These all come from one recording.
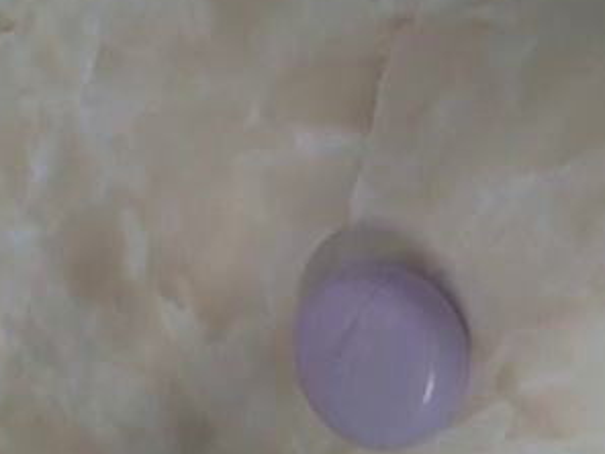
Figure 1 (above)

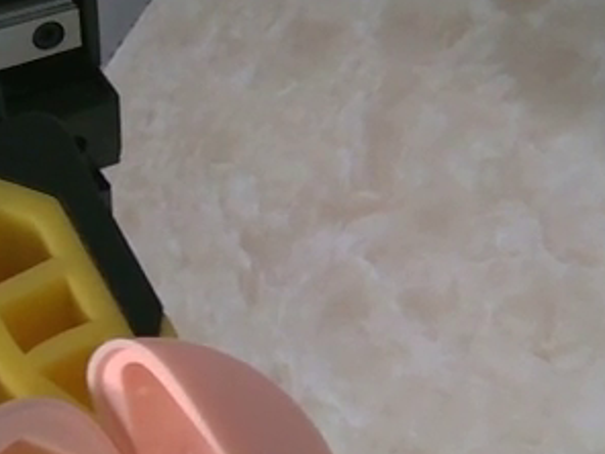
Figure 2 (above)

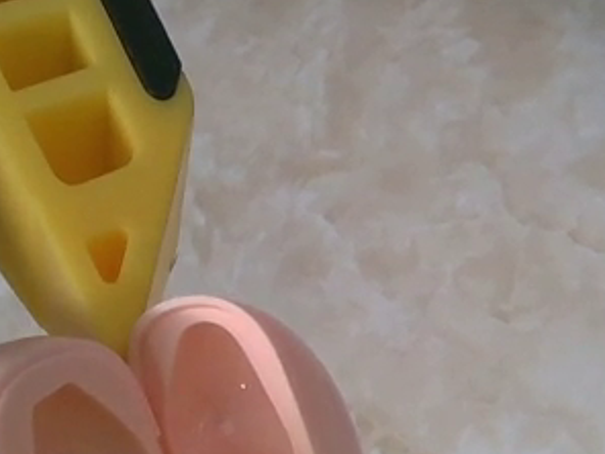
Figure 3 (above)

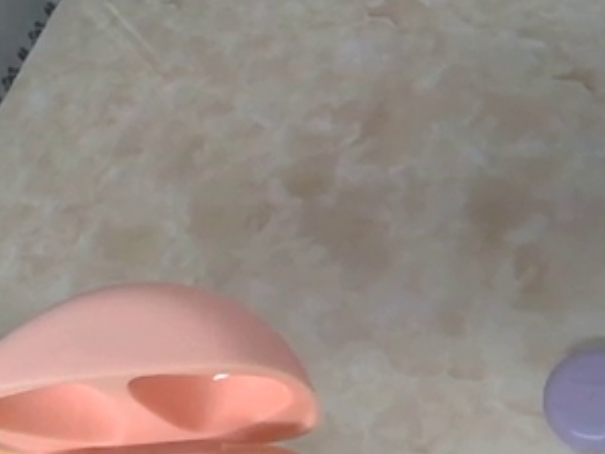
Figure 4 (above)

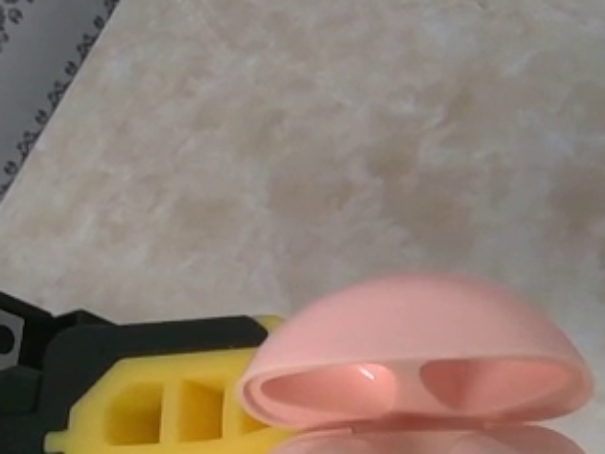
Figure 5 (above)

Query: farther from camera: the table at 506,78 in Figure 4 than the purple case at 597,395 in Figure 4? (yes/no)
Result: Yes.
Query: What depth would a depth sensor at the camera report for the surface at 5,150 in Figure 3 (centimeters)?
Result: 9.3 centimetres.
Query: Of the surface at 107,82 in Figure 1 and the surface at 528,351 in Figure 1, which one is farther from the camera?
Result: The surface at 107,82 in Figure 1.
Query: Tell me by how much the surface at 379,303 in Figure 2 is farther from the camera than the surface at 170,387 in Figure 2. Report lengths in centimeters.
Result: 29.7 centimetres.
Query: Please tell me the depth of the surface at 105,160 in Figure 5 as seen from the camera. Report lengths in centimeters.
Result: 67.5 centimetres.
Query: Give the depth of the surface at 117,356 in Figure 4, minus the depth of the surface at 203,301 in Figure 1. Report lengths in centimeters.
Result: -17.2 centimetres.
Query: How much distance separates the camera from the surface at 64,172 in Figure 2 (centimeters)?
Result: 12.4 centimetres.
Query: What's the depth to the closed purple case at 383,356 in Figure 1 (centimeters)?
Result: 19.9 centimetres.
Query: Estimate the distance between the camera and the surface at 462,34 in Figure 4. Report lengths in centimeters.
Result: 54.2 centimetres.
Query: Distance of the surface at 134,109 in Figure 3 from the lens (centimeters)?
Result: 10.0 centimetres.
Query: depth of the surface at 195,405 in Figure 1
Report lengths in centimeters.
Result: 27.3 centimetres.
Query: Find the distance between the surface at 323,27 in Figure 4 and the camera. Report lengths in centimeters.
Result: 60.4 centimetres.
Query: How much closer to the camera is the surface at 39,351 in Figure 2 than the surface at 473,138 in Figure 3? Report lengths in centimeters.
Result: 26.6 centimetres.
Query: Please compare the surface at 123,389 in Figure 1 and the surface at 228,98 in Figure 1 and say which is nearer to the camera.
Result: The surface at 228,98 in Figure 1.
